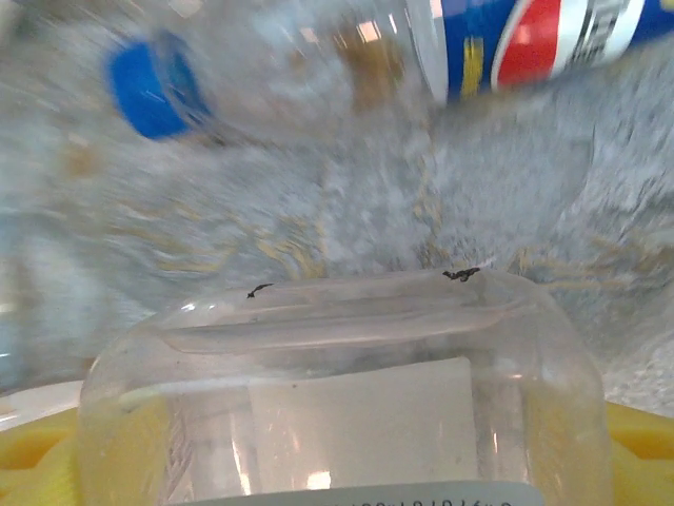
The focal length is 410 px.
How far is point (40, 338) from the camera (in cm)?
17.3
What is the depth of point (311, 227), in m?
0.156
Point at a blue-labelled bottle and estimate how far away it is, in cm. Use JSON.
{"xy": [281, 71], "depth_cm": 15.8}
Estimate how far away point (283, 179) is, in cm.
15.8
